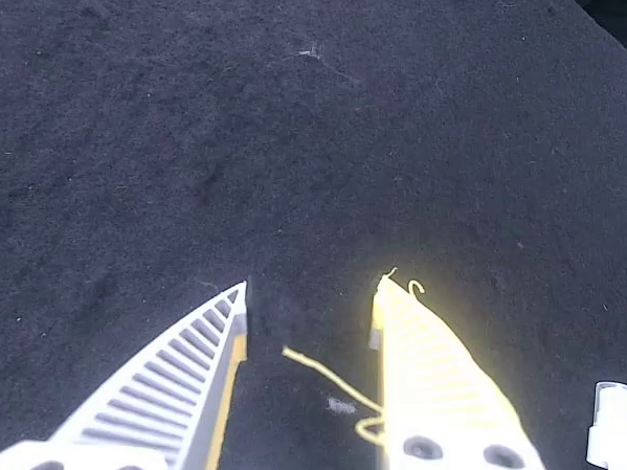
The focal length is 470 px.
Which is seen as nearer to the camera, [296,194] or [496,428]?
[496,428]

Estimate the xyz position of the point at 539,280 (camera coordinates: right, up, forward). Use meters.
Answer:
(0.127, -0.025, 0.271)

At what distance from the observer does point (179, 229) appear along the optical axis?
0.221 metres

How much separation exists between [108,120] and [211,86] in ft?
0.181

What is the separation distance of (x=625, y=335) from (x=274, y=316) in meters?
0.205

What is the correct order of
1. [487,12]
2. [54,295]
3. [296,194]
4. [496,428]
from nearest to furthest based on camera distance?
[496,428], [54,295], [296,194], [487,12]

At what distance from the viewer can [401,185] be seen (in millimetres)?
262

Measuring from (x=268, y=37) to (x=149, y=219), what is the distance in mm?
125

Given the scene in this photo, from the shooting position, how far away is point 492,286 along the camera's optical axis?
0.855ft

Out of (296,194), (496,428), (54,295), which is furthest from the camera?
(296,194)

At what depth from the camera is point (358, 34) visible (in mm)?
284

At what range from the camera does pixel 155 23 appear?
9.77 inches

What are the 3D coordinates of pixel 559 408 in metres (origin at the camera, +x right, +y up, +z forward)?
(0.127, -0.090, 0.250)

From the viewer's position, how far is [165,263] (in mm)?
214

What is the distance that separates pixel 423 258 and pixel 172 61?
0.167m

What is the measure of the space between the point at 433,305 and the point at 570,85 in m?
0.193

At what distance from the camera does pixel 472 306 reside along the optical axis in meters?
0.253

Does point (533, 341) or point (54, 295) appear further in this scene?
point (533, 341)

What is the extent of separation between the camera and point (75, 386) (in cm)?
19.0

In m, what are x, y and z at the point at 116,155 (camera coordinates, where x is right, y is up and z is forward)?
(-0.093, 0.038, 0.222)

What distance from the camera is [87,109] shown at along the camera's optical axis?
8.83 inches

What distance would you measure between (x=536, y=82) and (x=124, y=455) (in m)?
0.330
